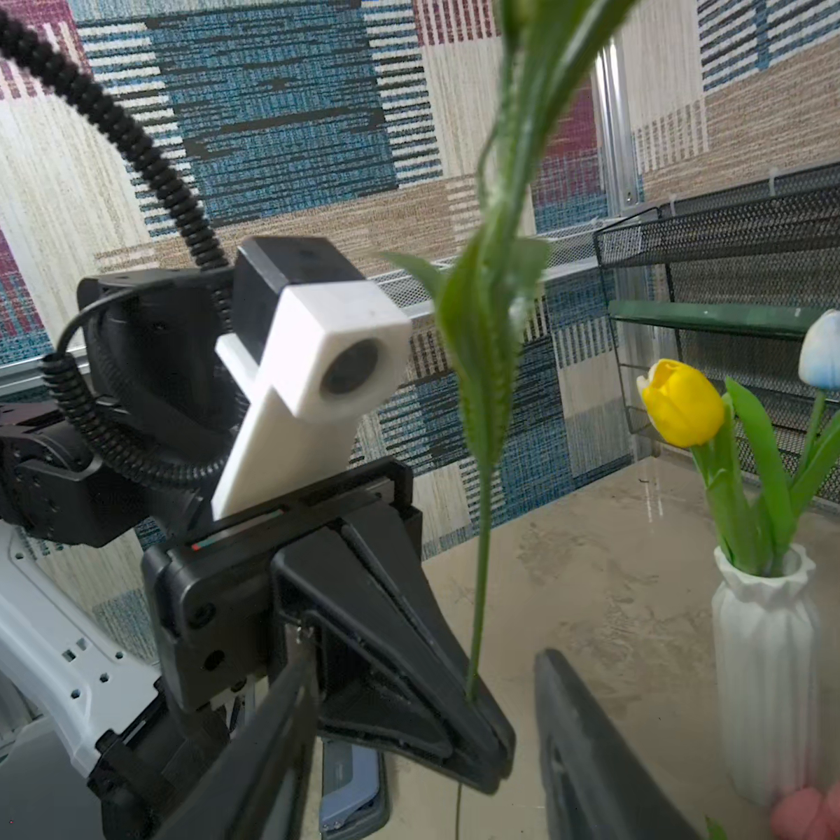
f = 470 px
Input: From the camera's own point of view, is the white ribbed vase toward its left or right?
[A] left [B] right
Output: B
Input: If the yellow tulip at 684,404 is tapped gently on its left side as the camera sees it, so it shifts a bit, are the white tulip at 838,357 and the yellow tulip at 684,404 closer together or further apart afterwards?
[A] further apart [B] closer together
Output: B
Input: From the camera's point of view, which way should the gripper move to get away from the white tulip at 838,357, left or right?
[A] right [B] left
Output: B
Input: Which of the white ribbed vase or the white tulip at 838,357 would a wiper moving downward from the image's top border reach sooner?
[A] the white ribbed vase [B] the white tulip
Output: B
